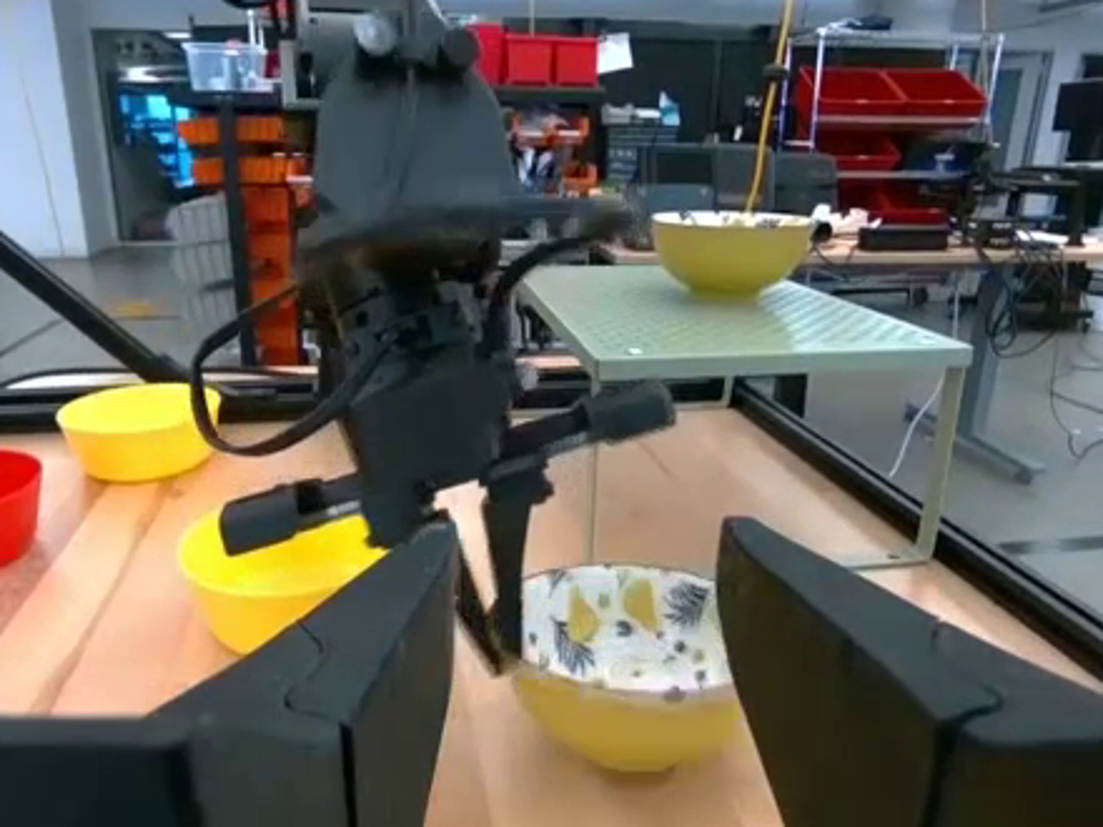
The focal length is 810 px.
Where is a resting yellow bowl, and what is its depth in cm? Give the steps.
Pixel: (730, 256)
Opposite edges: (658, 254), (803, 254)
Size in pixels = 803 - 658 = 145 px
True size ~ 10.2 cm
Distance = focal length * true size / size in pixels = 810 * 10.2 / 145 = 57.0 cm
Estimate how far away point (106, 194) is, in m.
4.86
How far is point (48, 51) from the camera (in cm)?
459.8
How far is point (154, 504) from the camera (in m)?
0.57
